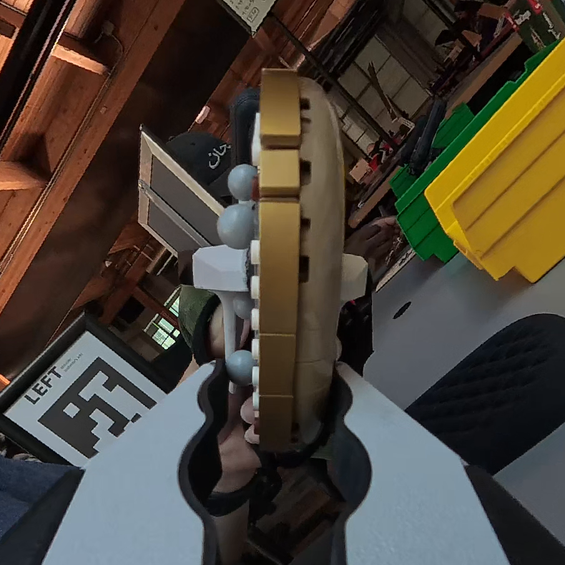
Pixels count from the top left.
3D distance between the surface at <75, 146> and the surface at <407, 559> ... 234 inches
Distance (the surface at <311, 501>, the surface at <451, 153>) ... 74 inches
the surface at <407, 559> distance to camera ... 3 inches
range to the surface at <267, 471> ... 12 inches
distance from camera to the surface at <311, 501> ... 90 inches
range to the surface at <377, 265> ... 48 inches
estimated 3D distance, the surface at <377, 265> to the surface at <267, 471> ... 38 inches
